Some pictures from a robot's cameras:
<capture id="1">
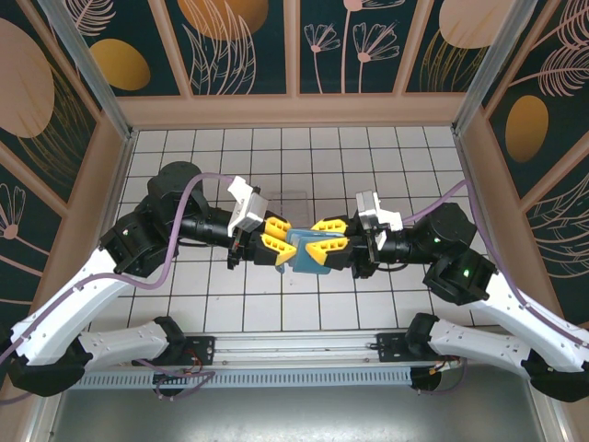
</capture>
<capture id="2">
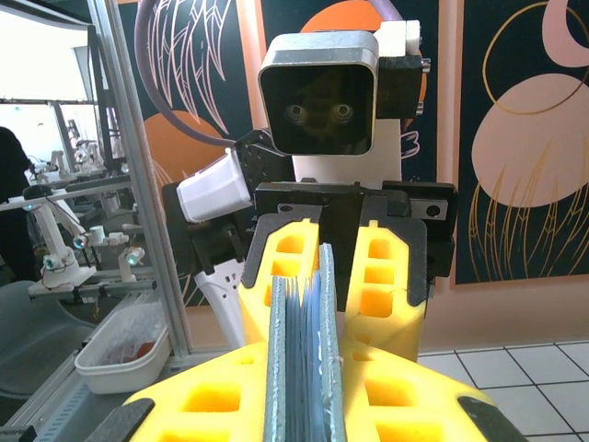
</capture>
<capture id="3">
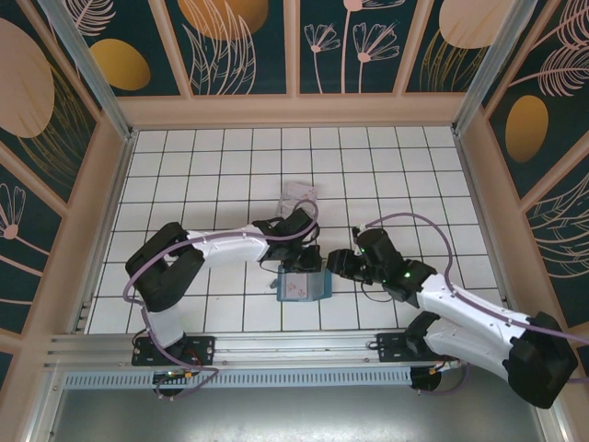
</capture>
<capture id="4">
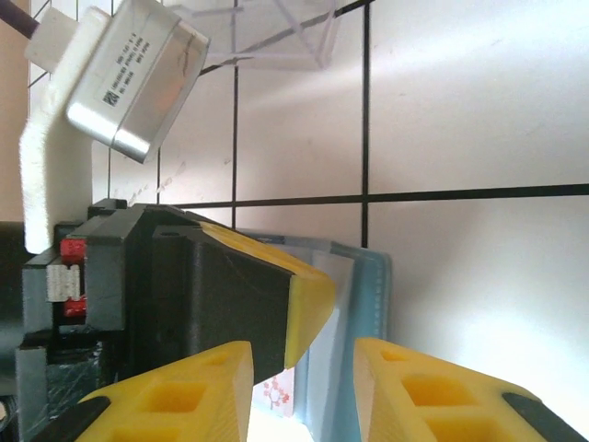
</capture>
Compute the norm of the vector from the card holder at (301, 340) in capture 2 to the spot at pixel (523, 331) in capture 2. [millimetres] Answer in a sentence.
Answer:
Going straight from the card holder at (301, 340) in capture 2 to the spot at pixel (523, 331) in capture 2 covers 891 millimetres.
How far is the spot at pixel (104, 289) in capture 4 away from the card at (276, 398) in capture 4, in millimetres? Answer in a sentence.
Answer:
Going straight from the spot at pixel (104, 289) in capture 4 to the card at (276, 398) in capture 4 covers 146 millimetres.
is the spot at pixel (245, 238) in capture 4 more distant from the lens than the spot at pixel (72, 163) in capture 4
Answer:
Yes.
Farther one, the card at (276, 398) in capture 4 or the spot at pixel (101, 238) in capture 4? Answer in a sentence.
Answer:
Of the card at (276, 398) in capture 4 and the spot at pixel (101, 238) in capture 4, the one with the larger depth is the card at (276, 398) in capture 4.
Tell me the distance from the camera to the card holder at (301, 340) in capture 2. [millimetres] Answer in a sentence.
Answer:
The distance between the lens and the card holder at (301, 340) in capture 2 is 83 millimetres.
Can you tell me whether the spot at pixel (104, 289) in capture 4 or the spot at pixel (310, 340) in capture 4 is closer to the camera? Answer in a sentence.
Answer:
Comparing the spot at pixel (104, 289) in capture 4 and the spot at pixel (310, 340) in capture 4, the smaller distance from the camera belongs to the spot at pixel (104, 289) in capture 4.
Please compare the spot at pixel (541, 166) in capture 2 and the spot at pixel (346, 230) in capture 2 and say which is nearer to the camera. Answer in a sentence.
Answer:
Between the spot at pixel (541, 166) in capture 2 and the spot at pixel (346, 230) in capture 2, the one more in the foreground is the spot at pixel (346, 230) in capture 2.
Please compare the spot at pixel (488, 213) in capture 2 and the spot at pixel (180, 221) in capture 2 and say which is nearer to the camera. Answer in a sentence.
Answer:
Between the spot at pixel (488, 213) in capture 2 and the spot at pixel (180, 221) in capture 2, the one more in the foreground is the spot at pixel (180, 221) in capture 2.
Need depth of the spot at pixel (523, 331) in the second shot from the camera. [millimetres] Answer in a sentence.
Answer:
Relative to the camera, the spot at pixel (523, 331) in the second shot sits at a depth of 790 millimetres.
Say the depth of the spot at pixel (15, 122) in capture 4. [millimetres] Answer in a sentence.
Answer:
The distance between the lens and the spot at pixel (15, 122) in capture 4 is 604 millimetres.
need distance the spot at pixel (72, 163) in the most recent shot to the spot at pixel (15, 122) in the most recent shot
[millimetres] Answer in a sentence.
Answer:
The vector from the spot at pixel (72, 163) in the most recent shot to the spot at pixel (15, 122) in the most recent shot has a length of 646 millimetres.
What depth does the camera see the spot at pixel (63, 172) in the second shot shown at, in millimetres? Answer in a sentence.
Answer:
In camera coordinates, the spot at pixel (63, 172) in the second shot shown has a depth of 3936 millimetres.
